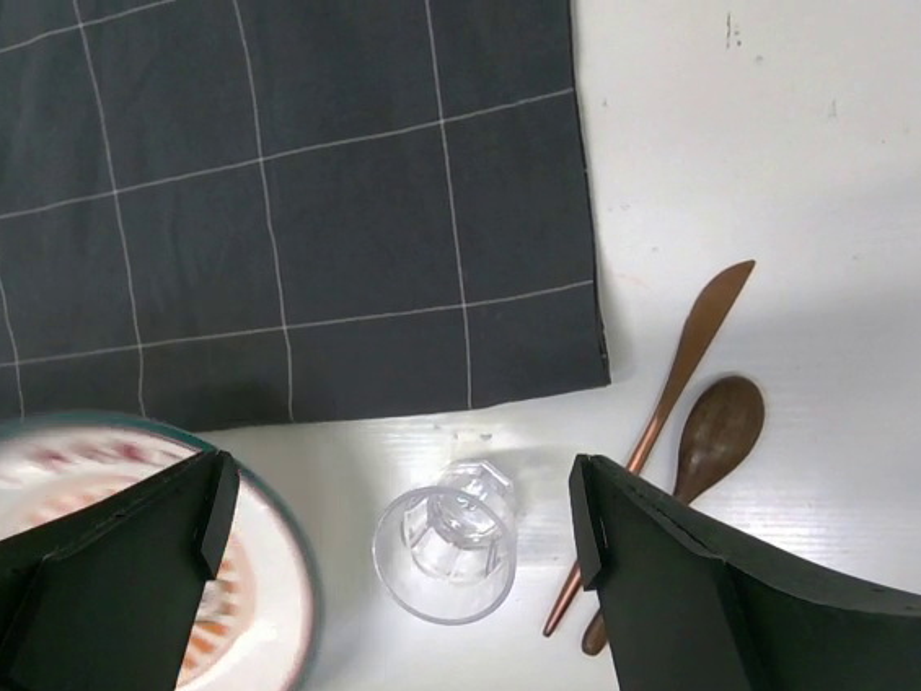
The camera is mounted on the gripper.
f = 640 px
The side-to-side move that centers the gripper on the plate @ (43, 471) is 6.9 inches to the left.
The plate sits 11.8 inches from the camera.
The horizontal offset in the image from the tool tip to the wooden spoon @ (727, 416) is 5.7 inches to the right.
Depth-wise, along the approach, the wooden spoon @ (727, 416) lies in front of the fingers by 3.9 inches.
